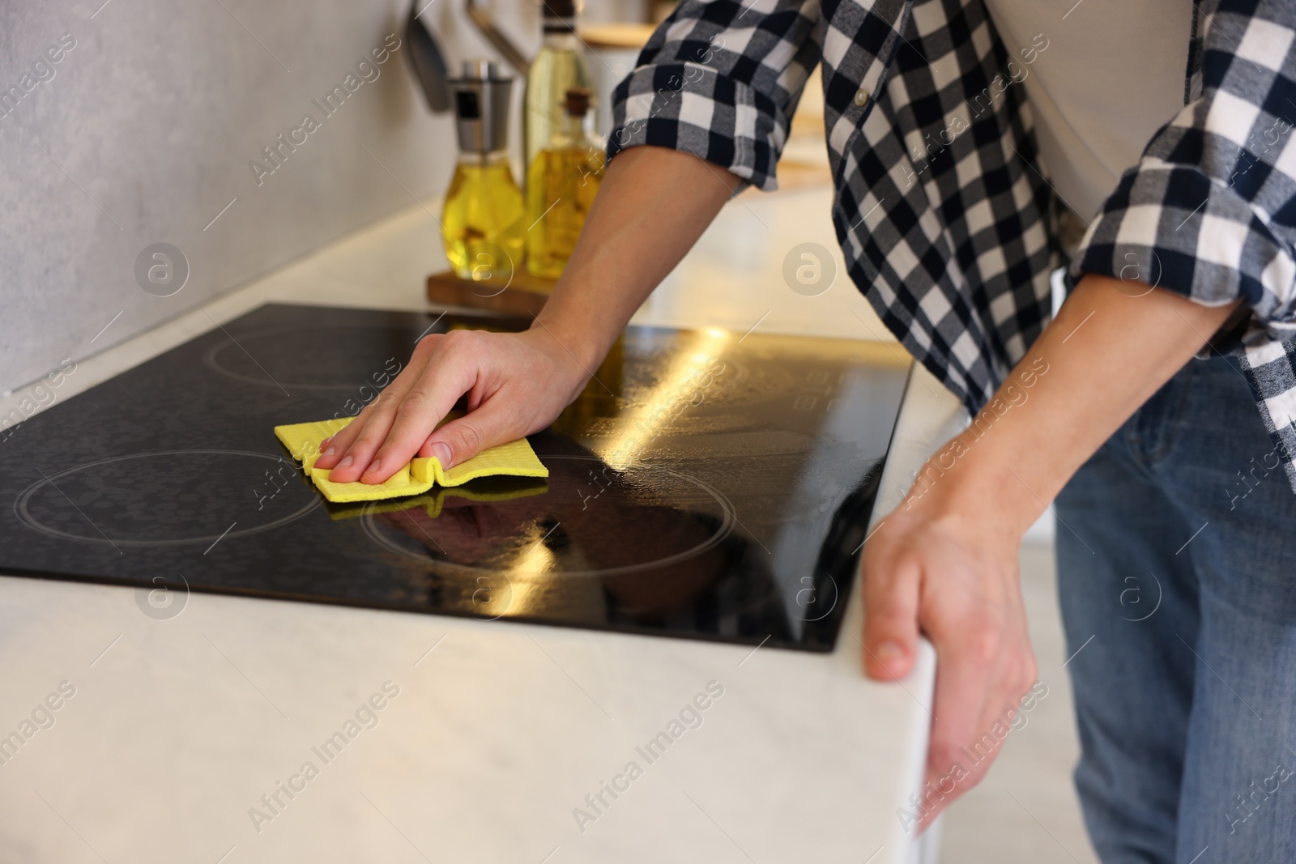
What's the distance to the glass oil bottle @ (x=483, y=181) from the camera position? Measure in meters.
1.385
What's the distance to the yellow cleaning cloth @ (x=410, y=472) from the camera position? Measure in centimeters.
94.2
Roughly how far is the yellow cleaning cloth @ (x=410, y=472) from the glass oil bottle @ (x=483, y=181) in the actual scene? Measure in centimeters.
50.1
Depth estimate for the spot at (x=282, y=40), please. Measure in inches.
55.6
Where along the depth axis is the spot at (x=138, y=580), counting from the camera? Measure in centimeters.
83.5
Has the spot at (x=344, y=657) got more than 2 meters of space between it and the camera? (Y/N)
N
